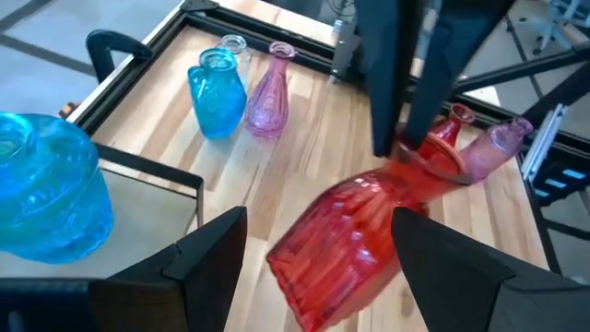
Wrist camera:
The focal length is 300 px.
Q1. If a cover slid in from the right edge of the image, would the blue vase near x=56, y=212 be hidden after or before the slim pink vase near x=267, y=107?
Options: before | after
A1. after

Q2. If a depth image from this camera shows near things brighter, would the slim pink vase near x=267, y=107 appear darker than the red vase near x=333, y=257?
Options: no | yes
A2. yes

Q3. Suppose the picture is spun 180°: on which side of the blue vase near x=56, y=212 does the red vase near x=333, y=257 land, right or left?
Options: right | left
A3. left

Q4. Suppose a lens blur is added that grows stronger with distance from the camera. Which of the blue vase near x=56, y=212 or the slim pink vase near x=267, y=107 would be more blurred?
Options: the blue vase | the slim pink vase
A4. the slim pink vase

